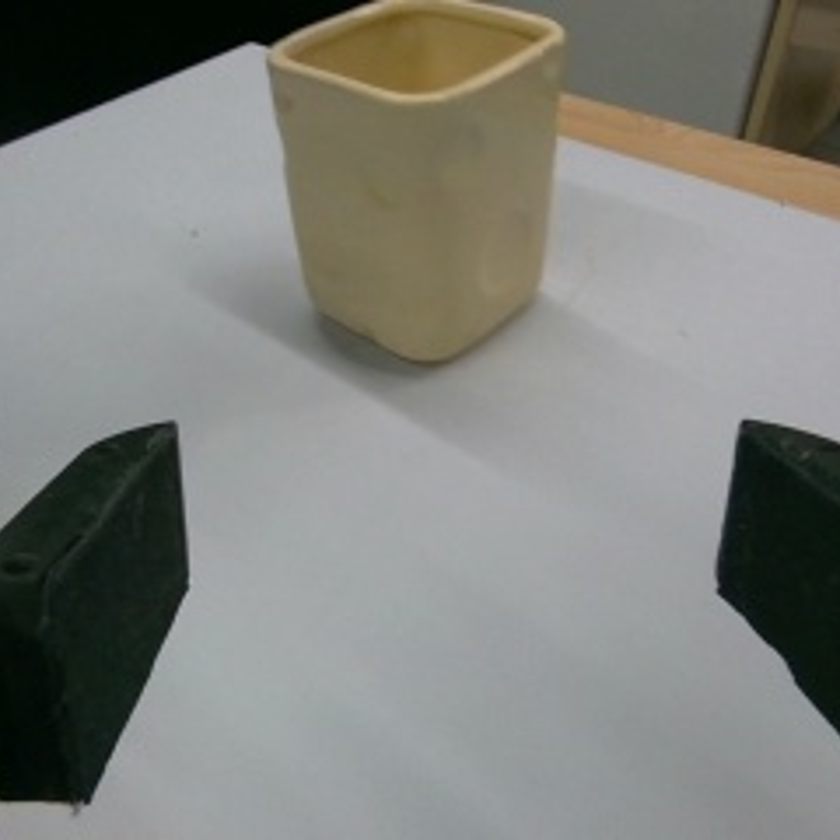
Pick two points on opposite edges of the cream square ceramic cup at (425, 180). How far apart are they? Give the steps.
Physical size ≈ 9.5 cm
Opposite edges: (288, 180), (551, 180)
Size in the image = 551 - 288 = 263 px
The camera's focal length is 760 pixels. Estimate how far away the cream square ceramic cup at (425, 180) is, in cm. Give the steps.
Distance = focal length × physical size / size in the image = 760 × 9.5 / 263 = 27.5 cm
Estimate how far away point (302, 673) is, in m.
0.21
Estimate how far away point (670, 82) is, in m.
1.38
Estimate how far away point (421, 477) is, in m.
0.26
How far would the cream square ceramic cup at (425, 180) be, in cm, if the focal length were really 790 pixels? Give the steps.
Distance = focal length × physical size / size in the image = 790 × 9.5 / 263 = 28.5 cm
